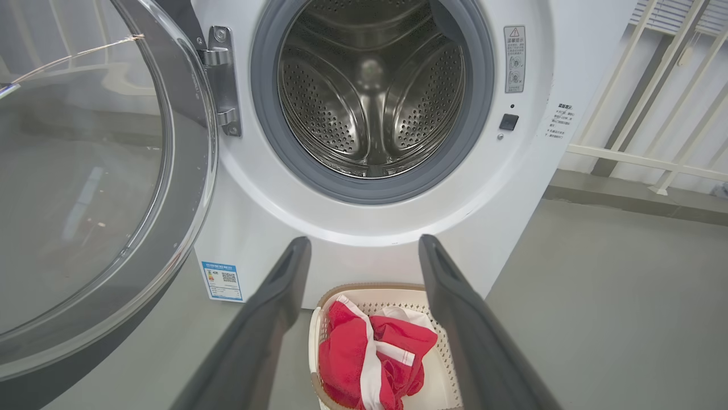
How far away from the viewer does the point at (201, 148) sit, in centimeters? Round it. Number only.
27

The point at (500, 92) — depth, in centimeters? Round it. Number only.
39

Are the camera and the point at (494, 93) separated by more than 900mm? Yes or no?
No

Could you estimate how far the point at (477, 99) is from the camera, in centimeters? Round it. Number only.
40

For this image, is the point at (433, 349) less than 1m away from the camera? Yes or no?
Yes

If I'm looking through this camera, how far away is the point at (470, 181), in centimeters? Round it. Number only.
47

